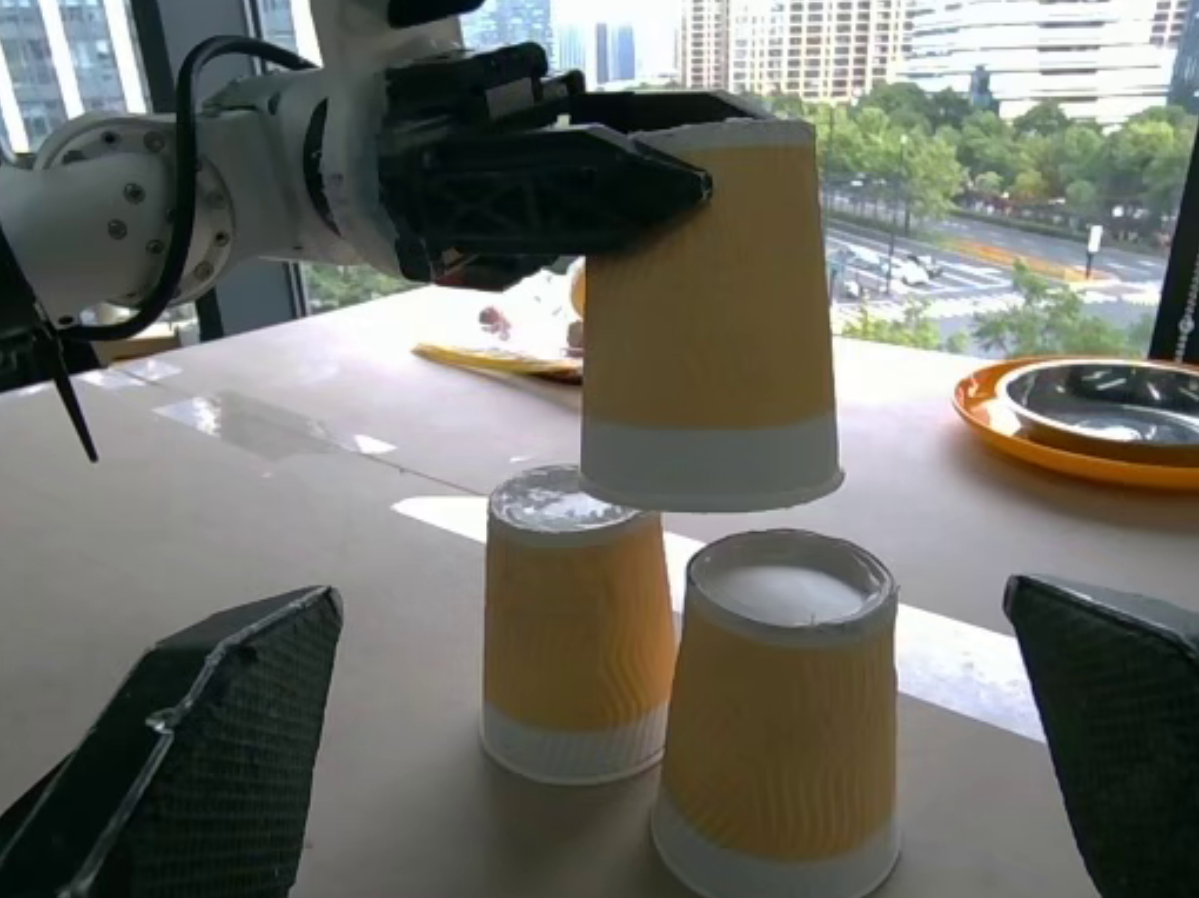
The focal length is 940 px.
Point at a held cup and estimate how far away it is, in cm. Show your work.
Location: (704, 299)
Endpoints: (586, 302), (828, 302)
Apparent span = 828 - 586 = 242 px
True span: about 6.0 cm
Depth = focal length * true span / apparent span = 940 * 6.0 / 242 = 23.3 cm
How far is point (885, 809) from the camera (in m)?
0.250
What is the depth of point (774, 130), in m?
0.214
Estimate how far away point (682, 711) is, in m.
0.256
